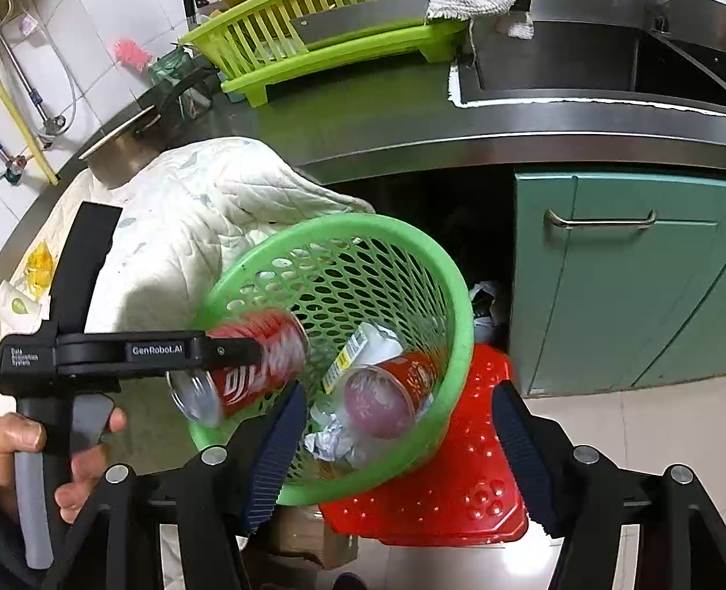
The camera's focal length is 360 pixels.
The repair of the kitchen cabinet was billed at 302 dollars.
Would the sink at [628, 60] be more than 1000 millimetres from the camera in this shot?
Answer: no
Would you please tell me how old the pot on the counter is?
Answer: I'm sorry, but the pot's age can't be told from the photo.
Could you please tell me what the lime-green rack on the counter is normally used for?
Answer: It is normally used for holding washed dishes while they drain and dry.
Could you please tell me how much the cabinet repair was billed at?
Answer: 302 dollars
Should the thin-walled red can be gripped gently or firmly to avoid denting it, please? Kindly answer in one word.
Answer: Gently
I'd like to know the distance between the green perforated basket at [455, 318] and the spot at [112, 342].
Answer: about 216 millimetres
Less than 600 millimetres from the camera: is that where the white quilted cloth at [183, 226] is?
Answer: yes
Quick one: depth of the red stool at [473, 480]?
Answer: about 388 millimetres
